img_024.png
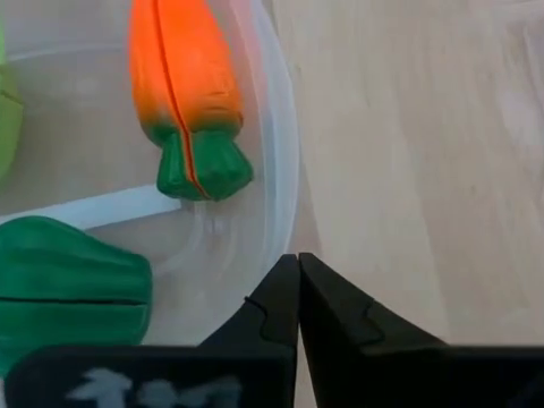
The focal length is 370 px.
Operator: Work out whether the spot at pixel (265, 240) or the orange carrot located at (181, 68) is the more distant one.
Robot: Given the spot at pixel (265, 240) and the orange carrot located at (181, 68), the farther one from the lens is the spot at pixel (265, 240).
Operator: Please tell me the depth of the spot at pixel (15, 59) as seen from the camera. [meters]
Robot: Measured from the camera, the spot at pixel (15, 59) is 0.154 m away.
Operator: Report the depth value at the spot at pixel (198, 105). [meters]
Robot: The estimated depth of the spot at pixel (198, 105) from the camera is 0.119 m.
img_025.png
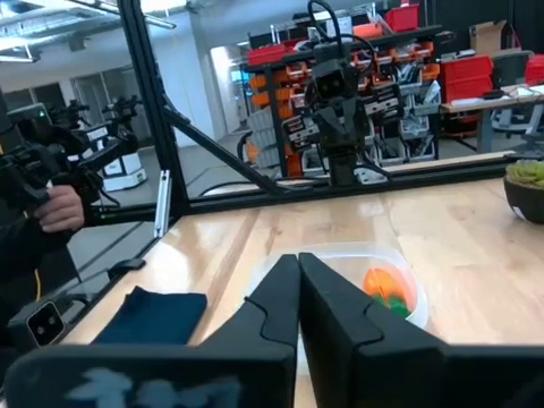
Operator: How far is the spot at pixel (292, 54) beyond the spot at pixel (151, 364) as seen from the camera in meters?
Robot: Relative to the spot at pixel (151, 364), the spot at pixel (292, 54) is further back by 2.309 m.
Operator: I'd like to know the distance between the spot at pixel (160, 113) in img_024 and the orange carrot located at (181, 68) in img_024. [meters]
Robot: Measured in 3D, the distance from the spot at pixel (160, 113) in img_024 to the orange carrot located at (181, 68) in img_024 is 0.016 m.
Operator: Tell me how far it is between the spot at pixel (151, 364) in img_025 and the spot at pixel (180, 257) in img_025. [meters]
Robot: Measured in 3D, the distance from the spot at pixel (151, 364) in img_025 to the spot at pixel (180, 257) in img_025 is 0.585 m.
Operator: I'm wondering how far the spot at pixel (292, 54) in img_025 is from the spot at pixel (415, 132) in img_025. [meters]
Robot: The distance from the spot at pixel (415, 132) in img_025 to the spot at pixel (292, 54) in img_025 is 0.900 m.
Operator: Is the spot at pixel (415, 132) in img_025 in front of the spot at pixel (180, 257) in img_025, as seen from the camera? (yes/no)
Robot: No.
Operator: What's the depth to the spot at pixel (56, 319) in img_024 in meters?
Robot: The camera is separated from the spot at pixel (56, 319) in img_024 by 0.106 m.
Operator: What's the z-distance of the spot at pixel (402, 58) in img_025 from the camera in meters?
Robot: The range from the camera to the spot at pixel (402, 58) in img_025 is 2.033 m.
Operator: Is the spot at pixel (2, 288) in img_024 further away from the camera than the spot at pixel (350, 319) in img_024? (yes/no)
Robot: Yes.
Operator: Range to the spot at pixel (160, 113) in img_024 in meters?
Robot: The depth of the spot at pixel (160, 113) in img_024 is 0.118 m.
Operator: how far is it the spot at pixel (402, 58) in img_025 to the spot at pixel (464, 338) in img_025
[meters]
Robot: The distance from the spot at pixel (402, 58) in img_025 to the spot at pixel (464, 338) in img_025 is 2.012 m.
